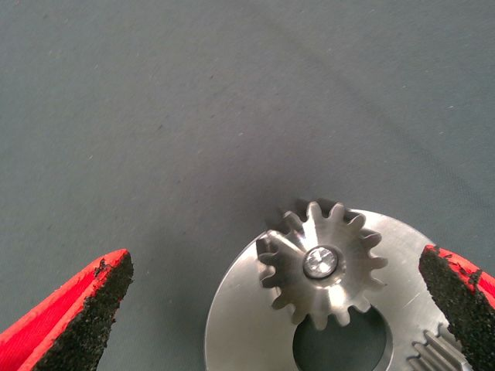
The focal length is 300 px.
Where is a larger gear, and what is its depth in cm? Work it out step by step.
Position in the image: (321, 263)
Edge pixels: (274, 307), (363, 229)
Span in the image = √((363 - 274)² + (307 - 229)²) = 118 px
Real span ≈ 4.5 cm
Distance from the camera = focal length · real span / span in the image = 300 · 4.5 / 118 = 11.4 cm
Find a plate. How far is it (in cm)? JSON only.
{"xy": [240, 325], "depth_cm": 13.9}
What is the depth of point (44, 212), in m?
0.138
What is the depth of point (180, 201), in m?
0.144
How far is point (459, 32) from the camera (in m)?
0.150
